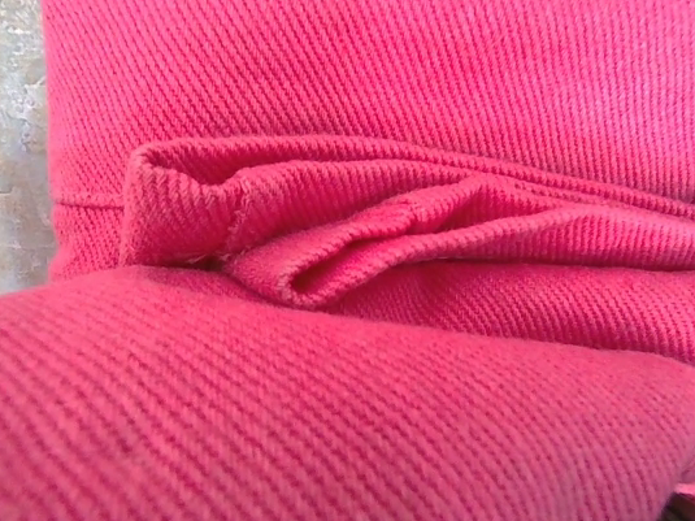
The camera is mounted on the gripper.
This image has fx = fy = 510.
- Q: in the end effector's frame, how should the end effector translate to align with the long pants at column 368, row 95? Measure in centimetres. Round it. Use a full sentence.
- The alignment correction needed for the long pants at column 368, row 95 in the gripper frame is 0 cm to the right and 7 cm up.
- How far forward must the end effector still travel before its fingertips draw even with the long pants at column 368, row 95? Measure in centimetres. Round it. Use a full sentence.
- Along the gripper's pointing direction, the long pants at column 368, row 95 lie ahead of the fingertips by 1 cm.
